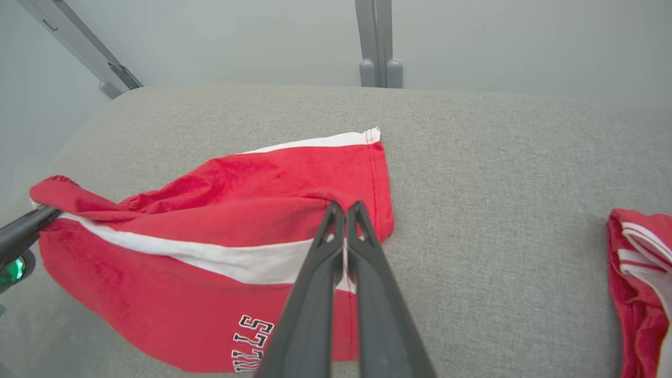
Between the spot at [147, 95] and the spot at [249, 310], the greater distance from the camera belongs to the spot at [147, 95].
The image puts the spot at [103, 38] at a depth of 87.1 cm.
The z-distance from the camera to the spot at [416, 219] is 24.9 cm.
The distance between the lens and the spot at [54, 226] is 20.3 cm.
Measured in 3D, the distance from the spot at [147, 95] to the spot at [54, 226] is 40.3 cm.
The z-distance from the camera to the spot at [394, 165] is 28.9 cm.
The distance between the lens and the spot at [560, 79] is 51.7 cm.
